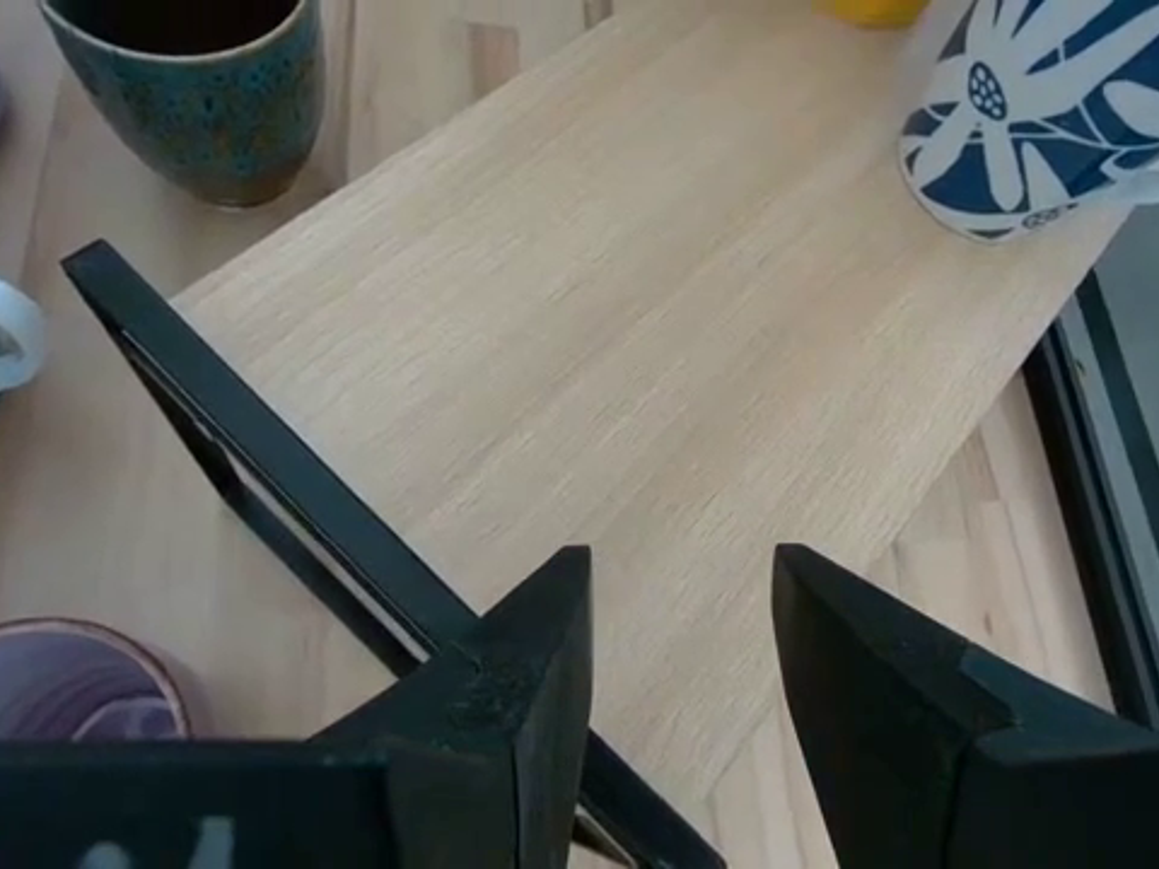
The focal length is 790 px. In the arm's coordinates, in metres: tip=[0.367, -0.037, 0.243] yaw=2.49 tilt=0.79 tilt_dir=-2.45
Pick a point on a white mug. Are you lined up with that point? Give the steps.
White mug: pixel (1075, 83)
Where the gripper would land if lowered straight down: (567, 669)
Offset right in the image ≈ 0.132 m
Offset up in the image ≈ 0.158 m
Image right, in the arm's axes = (cos(yaw), sin(yaw)) = (cos(2.49), sin(2.49)) = (-0.795, 0.606)
Image up, in the arm's axes = (-sin(yaw), cos(yaw)) = (-0.606, -0.795)
Move = offset right × image right + offset up × image up = 0.132 × (-0.795, 0.606) + 0.158 × (-0.606, -0.795) = (-0.201, -0.046) m
New position = tip + move = (0.367, -0.037) + (-0.201, -0.046) = (0.166, -0.083) m
Distance to move = √((-0.201)² + (-0.046)²) = 0.206 m
Lined up (within 0.02 m)? 0.206 ≥ 0.02, so no
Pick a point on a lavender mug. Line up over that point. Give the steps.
Lavender mug: pixel (51, 679)
Where the gripper would land if lowered straight down: (567, 669)
Offset right in the image ≈ -0.155 m
Offset up in the image ≈ 0.002 m
Image right, in the arm's axes = (cos(yaw), sin(yaw)) = (cos(2.49), sin(2.49)) = (-0.795, 0.606)
Image up, in the arm's axes = (-sin(yaw), cos(yaw)) = (-0.606, -0.795)
Move = offset right × image right + offset up × image up = -0.155 × (-0.795, 0.606) + 0.002 × (-0.606, -0.795) = (0.122, -0.096) m
New position = tip + move = (0.367, -0.037) + (0.122, -0.096) = (0.489, -0.133) m
Distance to move = √(0.122² + (-0.096)²) = 0.155 m
Lined up already (within 0.02 m)? 0.155 ≥ 0.02, so no
